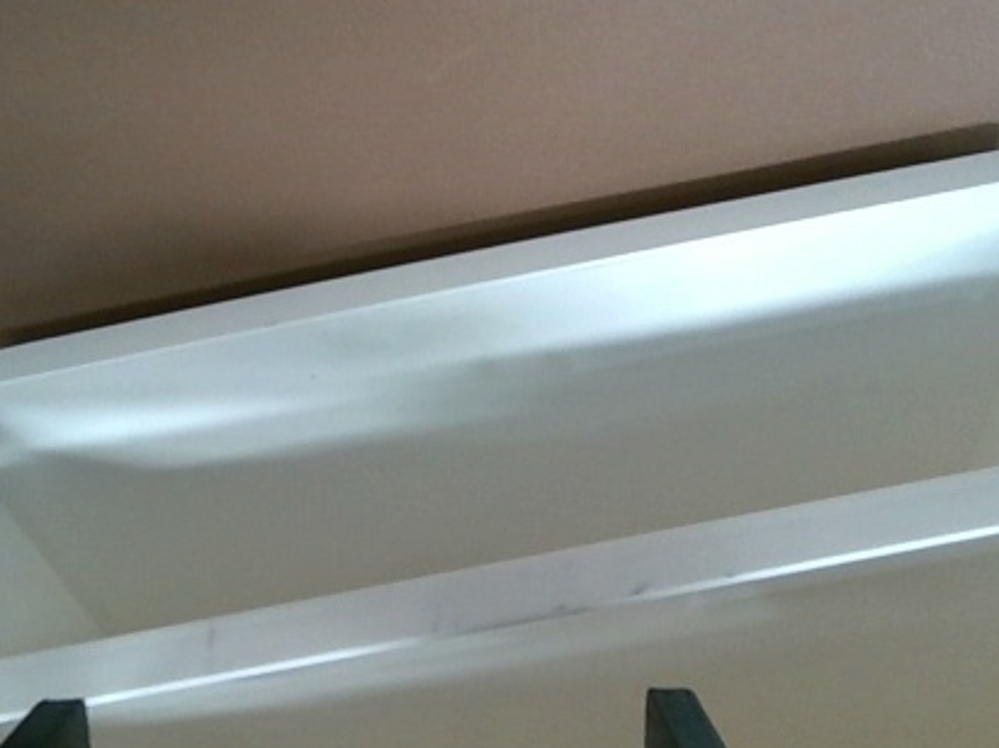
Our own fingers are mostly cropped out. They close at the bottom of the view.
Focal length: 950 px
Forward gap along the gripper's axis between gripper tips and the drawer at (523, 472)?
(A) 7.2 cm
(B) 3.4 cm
(A)
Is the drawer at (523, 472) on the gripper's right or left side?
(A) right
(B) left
(A)
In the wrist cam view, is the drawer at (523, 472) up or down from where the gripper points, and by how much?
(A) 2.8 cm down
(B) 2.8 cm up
(B)
